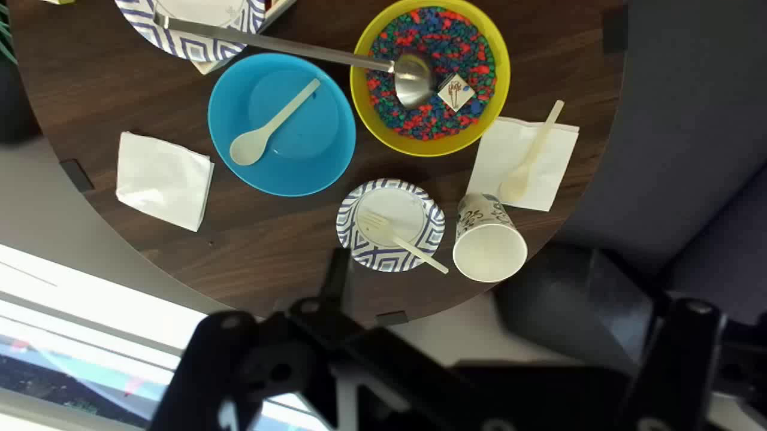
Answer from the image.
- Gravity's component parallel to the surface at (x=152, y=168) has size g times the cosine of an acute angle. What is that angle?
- About 86°.
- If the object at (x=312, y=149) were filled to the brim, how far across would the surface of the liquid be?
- About 6 inches.
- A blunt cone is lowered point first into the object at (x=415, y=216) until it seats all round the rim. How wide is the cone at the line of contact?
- About 5 inches.
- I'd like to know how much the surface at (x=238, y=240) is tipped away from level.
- About 0°.
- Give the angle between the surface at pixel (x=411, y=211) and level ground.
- About 7°.
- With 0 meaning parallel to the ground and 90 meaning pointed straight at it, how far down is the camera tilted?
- About 61°.
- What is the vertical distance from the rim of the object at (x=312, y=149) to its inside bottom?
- About 2 inches.
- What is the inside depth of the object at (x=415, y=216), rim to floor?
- About 1 inch.
